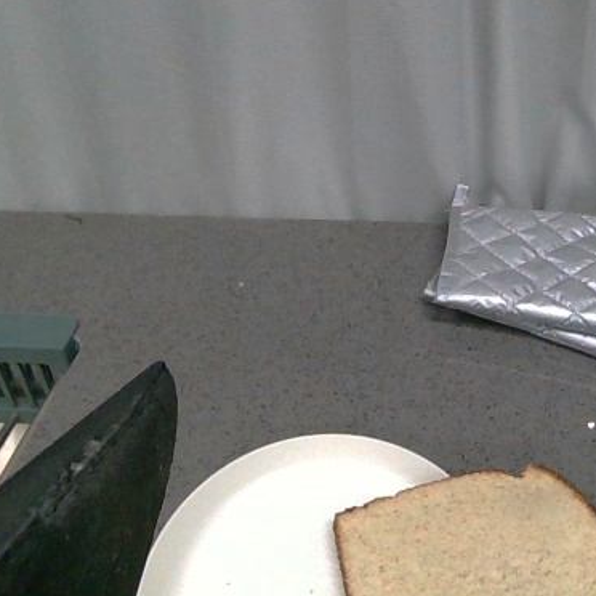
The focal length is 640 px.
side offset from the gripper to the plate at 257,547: 7.5 cm to the left.
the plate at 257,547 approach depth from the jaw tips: 14.3 cm.
